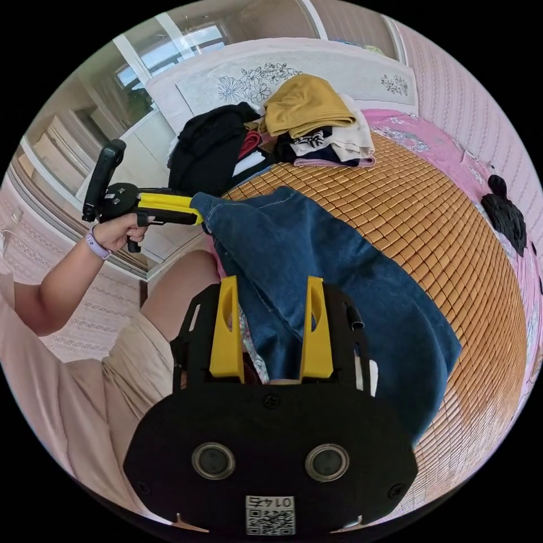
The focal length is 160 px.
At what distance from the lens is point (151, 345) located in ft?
0.812

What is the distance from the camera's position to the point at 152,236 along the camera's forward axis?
3.426 feet

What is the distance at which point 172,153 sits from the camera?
39.7 cm

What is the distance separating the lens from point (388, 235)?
1.078 ft

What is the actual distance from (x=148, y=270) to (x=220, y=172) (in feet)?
4.544

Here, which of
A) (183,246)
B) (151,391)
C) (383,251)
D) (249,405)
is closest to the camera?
(249,405)

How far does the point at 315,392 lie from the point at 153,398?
0.310m

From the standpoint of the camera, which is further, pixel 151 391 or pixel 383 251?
pixel 383 251

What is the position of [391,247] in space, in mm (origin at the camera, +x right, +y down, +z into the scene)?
(288, -72, 316)

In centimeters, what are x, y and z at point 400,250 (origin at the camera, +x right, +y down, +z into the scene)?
(30.9, -6.5, 30.7)

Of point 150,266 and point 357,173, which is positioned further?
point 150,266

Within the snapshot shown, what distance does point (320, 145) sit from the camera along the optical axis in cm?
38.5

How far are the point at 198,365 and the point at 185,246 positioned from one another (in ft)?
4.595

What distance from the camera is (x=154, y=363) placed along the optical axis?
0.228 meters

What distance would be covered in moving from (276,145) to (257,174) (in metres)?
0.135

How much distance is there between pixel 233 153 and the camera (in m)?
0.421

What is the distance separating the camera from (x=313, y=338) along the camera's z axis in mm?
71

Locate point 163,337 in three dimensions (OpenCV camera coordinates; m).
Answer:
(-0.221, 0.122, 0.266)

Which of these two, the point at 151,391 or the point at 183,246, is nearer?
the point at 151,391

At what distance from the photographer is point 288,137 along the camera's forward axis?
409 millimetres

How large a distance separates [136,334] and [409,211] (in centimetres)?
75.7

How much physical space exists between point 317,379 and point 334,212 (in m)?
0.420

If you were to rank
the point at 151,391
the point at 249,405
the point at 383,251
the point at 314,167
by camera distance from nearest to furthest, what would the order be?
the point at 249,405 → the point at 151,391 → the point at 383,251 → the point at 314,167
